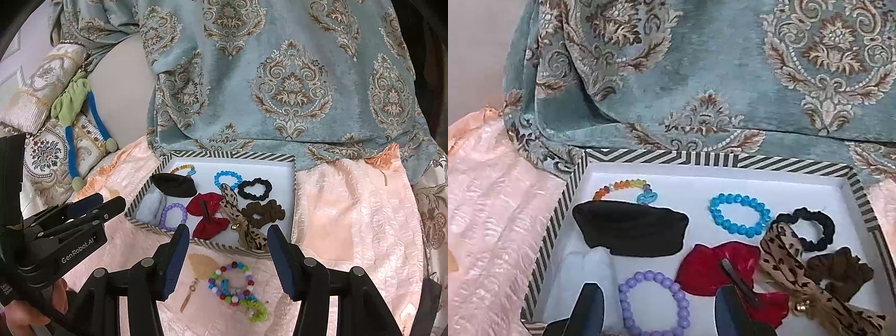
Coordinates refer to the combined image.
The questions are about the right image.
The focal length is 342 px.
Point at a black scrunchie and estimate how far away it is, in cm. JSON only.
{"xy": [806, 228], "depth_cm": 34.5}
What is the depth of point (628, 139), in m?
0.46
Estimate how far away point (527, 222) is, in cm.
35.0
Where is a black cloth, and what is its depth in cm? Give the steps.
Pixel: (632, 228)
Edge pixels: (576, 222), (684, 236)
Span in pixels = sqrt((684 - 576)^2 + (236 - 222)^2) = 109 px
True span ≈ 10.1 cm
Depth = focal length * true span / span in pixels = 342 * 10.1 / 109 = 31.7 cm
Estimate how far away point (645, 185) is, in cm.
39.2
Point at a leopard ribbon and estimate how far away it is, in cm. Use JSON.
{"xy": [799, 278], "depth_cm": 27.8}
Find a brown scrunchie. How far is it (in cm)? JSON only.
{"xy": [838, 272], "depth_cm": 28.1}
